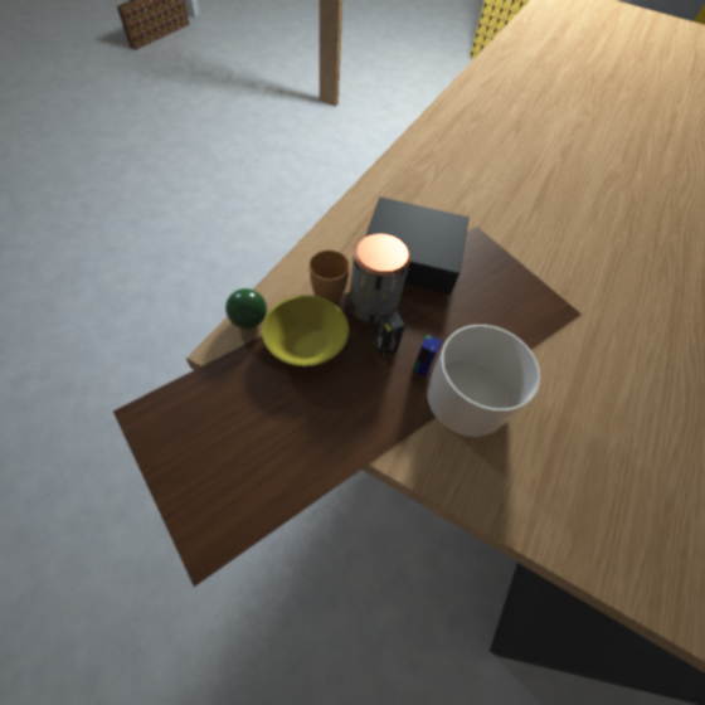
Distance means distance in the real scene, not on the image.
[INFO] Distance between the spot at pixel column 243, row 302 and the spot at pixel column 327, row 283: 11.6 cm
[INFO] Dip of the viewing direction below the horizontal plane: 58 deg
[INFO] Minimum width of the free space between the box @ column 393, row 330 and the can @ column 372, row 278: 2.7 cm
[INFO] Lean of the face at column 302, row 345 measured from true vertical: 90 deg
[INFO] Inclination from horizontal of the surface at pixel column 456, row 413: 88 deg
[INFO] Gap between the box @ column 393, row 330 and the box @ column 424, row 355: 2.9 cm
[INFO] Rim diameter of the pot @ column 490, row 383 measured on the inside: 11.1 cm
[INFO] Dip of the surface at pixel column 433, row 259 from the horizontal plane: 2 deg
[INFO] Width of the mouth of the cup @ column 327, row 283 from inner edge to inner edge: 5.5 cm
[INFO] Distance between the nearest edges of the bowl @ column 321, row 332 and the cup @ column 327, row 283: 0.8 cm
